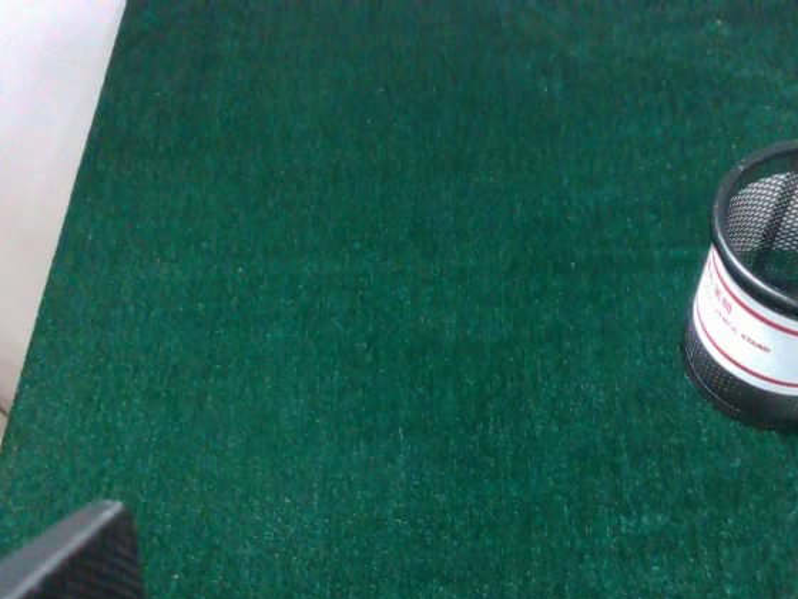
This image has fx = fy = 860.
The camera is 365 millimetres above the table.
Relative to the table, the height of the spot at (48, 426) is 0 millimetres.
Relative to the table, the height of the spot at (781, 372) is 46 millimetres.
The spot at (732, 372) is 29 millimetres above the table.
